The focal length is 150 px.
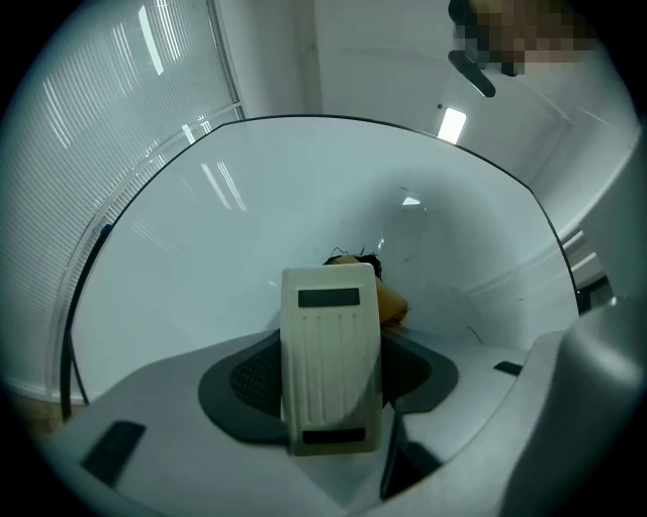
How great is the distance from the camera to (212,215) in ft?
0.598

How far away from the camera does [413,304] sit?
121mm

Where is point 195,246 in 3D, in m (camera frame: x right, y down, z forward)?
(-0.162, -0.011, 0.157)

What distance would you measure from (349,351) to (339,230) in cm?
12.1

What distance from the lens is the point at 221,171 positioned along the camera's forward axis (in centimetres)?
24.5

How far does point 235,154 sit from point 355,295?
387mm

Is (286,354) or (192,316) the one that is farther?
(192,316)

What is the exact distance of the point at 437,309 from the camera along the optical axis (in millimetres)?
118

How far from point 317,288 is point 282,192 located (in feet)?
0.549

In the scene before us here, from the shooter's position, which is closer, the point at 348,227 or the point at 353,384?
the point at 353,384

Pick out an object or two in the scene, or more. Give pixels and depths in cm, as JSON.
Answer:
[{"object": "eraser", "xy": [331, 363], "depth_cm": 6.6}]

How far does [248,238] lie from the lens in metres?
0.159

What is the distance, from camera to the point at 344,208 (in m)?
0.180

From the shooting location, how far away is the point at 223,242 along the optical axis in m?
0.158

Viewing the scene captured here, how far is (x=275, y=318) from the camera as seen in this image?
0.125m

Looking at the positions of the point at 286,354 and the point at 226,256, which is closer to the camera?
the point at 286,354

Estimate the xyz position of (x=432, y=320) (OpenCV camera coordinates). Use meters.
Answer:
(0.095, 0.058, 0.113)

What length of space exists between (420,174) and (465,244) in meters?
0.147
